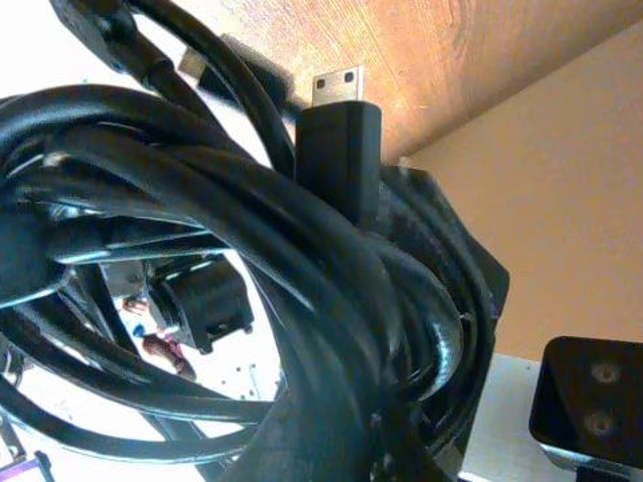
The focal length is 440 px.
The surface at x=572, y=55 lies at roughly 76 centimeters from the camera.
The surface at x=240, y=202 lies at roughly 8 centimeters from the camera.
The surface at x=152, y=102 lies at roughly 9 centimeters from the camera.
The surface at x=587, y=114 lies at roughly 80 centimeters from the camera.
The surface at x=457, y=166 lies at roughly 89 centimeters from the camera.
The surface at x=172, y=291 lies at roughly 41 centimeters from the camera.
